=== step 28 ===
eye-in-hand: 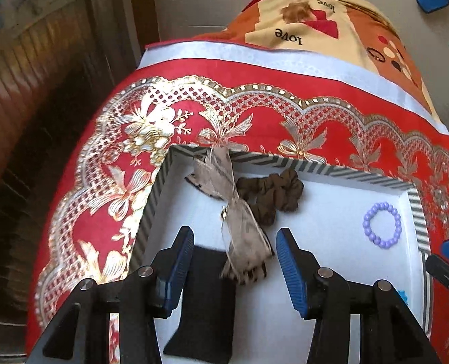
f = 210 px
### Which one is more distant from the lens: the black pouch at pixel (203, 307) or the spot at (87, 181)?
The spot at (87, 181) is further.

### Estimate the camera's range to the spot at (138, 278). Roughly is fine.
It's about 3 in away.

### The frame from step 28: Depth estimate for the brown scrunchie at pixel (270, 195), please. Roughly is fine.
The camera is 8 in from the brown scrunchie at pixel (270, 195).

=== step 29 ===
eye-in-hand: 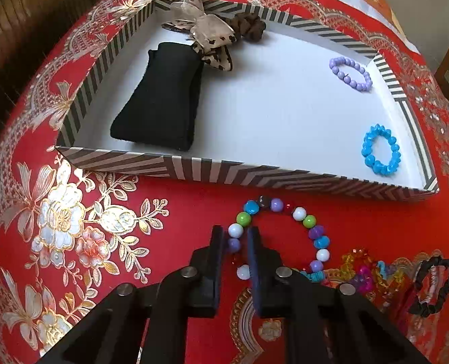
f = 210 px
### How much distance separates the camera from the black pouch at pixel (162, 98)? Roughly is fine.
5 in.

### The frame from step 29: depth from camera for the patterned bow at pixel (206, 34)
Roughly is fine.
The depth is 6 in.

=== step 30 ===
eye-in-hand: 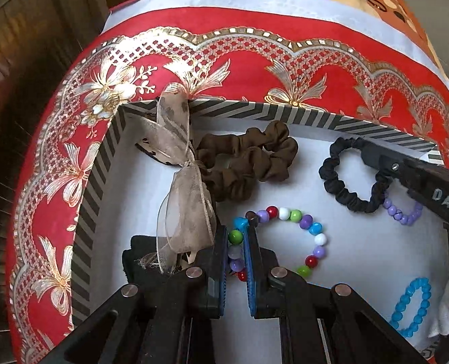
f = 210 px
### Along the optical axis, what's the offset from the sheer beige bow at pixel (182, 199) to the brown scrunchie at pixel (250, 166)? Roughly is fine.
1 in more distance.

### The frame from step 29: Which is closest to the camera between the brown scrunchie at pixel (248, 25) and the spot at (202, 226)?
The spot at (202, 226).

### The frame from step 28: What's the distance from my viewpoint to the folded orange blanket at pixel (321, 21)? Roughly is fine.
Roughly 12 in.

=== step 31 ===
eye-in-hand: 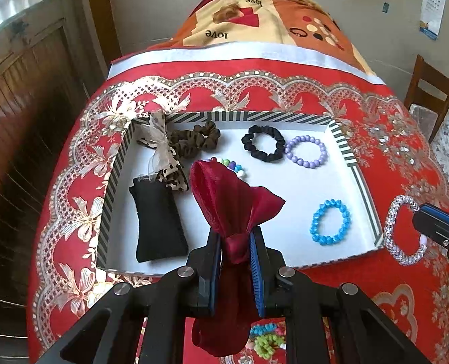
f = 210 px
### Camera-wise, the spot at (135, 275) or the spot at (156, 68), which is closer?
Closer: the spot at (135, 275)

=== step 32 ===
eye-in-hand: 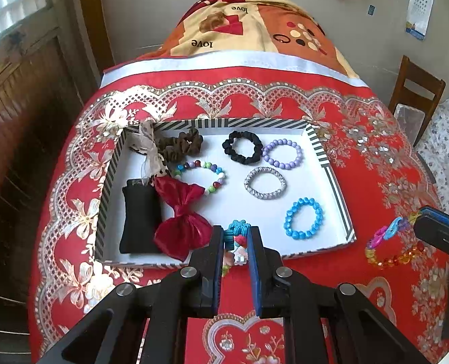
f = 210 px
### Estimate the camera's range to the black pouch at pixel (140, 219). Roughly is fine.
Close to 9 in.

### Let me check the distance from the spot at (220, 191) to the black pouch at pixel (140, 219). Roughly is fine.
5 in or so.

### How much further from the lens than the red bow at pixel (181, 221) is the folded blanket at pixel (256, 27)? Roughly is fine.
The folded blanket at pixel (256, 27) is 8 in farther back.

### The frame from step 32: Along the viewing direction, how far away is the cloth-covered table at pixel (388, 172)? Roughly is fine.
The cloth-covered table at pixel (388, 172) sits about 13 in away.

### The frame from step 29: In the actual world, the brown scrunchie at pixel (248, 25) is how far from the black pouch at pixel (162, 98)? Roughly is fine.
They're about 6 in apart.

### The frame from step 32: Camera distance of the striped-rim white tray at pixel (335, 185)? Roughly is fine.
I'd say 11 in.

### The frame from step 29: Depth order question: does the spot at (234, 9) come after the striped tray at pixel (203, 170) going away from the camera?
yes

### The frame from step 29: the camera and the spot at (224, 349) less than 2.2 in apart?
no

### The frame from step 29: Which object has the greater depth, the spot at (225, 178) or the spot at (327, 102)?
The spot at (327, 102) is more distant.

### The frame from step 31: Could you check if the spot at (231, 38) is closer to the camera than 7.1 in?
no

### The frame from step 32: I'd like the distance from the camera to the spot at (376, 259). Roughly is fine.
Its depth is about 9 in.

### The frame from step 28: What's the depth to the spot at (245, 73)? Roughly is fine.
Looks like 11 in.

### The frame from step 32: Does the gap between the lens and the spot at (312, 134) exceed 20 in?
no

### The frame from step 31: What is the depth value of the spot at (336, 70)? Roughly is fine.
Approximately 15 in.

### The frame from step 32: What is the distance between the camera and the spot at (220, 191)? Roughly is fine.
That's 12 in.

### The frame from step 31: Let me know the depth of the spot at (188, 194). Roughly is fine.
Depth: 10 in.

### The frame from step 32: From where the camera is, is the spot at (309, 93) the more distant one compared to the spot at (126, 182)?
yes

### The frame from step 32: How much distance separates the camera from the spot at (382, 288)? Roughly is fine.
Close to 8 in.

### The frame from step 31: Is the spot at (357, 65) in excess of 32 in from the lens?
no

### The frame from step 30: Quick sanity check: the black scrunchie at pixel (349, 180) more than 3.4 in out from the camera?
yes

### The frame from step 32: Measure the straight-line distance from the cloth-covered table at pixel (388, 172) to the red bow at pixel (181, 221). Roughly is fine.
Straight line: 16 in.

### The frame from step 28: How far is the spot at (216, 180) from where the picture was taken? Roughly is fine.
The spot at (216, 180) sits about 8 in away.

